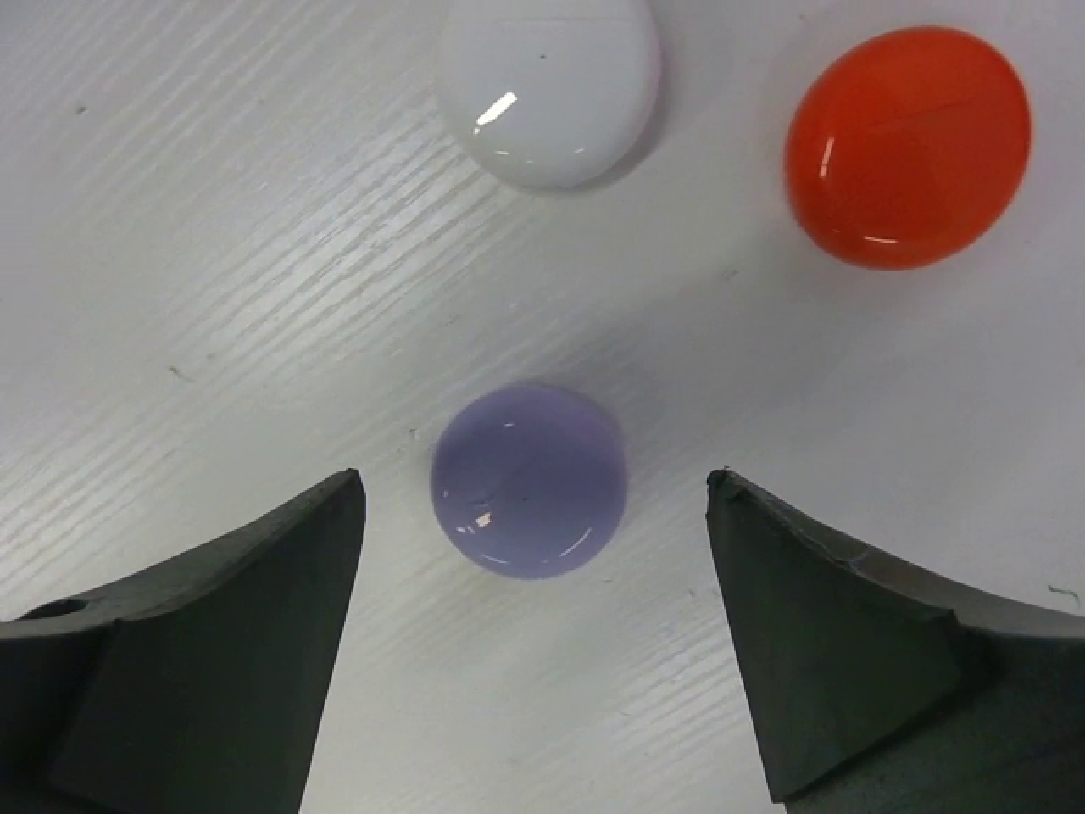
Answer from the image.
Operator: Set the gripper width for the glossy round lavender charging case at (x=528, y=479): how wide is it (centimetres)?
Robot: About 4.8 cm
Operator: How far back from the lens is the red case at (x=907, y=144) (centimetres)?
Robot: About 13.4 cm
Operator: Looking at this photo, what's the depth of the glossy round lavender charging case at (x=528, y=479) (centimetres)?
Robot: About 15.7 cm
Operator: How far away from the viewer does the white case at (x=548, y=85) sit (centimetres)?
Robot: About 14.0 cm
